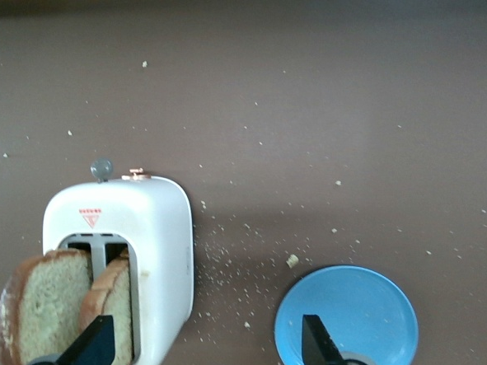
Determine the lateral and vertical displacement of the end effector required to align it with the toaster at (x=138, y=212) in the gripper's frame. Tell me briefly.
Move the gripper 8.3 centimetres left and 3.7 centimetres up.

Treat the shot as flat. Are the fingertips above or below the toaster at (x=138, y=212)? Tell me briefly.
The fingertips appear below the toaster at (x=138, y=212) in the shot.

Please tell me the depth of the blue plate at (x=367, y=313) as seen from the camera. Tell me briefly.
Maybe 46.4 centimetres.

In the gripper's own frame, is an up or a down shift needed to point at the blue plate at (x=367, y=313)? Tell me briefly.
It's down in the gripper's frame.

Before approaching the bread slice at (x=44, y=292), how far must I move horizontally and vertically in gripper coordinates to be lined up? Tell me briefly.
You'd move 15.6 centimetres left and 2.9 centimetres down.

